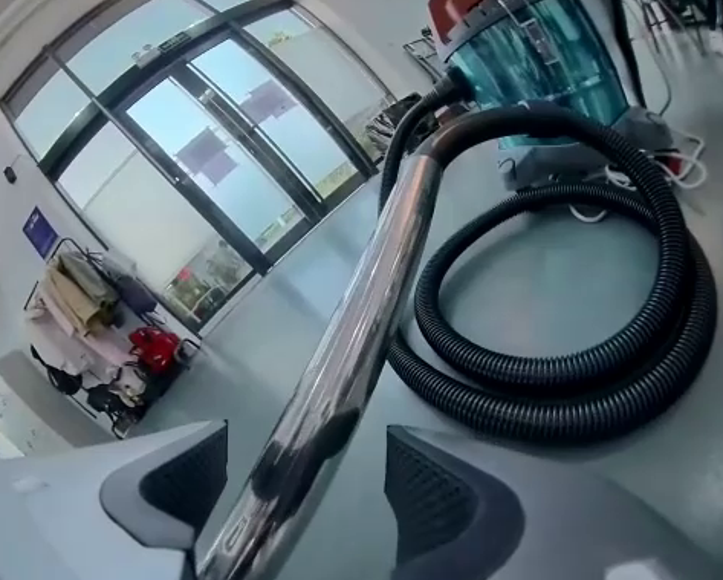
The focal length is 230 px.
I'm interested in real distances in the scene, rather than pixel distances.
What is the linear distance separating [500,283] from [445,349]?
144mm

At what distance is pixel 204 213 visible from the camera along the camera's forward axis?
1884 millimetres

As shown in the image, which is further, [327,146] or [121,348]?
[327,146]

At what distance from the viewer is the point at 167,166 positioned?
5.404 ft

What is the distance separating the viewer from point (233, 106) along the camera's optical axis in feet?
6.092

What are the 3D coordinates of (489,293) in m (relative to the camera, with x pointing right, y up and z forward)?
(0.189, -0.002, 0.336)

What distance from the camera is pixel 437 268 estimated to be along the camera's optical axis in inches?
14.87

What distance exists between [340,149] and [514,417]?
2831 mm

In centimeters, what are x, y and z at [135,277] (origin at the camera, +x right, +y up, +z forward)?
(-174.1, 14.4, 129.1)

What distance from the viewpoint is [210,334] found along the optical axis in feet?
5.833

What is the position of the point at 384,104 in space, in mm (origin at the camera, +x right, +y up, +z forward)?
(390, 2324, 2620)

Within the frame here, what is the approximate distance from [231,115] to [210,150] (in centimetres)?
45.3

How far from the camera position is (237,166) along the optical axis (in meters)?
1.981

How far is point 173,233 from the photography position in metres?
1.772

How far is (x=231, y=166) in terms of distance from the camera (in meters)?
1.954

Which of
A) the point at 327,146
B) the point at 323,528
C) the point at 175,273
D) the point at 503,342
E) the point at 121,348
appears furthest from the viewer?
the point at 327,146

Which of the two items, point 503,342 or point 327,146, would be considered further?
point 327,146

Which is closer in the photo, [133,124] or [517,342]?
[517,342]

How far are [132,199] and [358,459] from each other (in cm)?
277.3

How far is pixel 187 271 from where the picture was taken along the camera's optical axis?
1883 mm

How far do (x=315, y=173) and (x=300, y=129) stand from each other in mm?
525

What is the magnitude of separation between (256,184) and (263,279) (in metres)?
0.985

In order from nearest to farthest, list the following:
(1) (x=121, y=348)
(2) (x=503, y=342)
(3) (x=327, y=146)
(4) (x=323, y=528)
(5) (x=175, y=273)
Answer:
(4) (x=323, y=528) → (2) (x=503, y=342) → (1) (x=121, y=348) → (5) (x=175, y=273) → (3) (x=327, y=146)
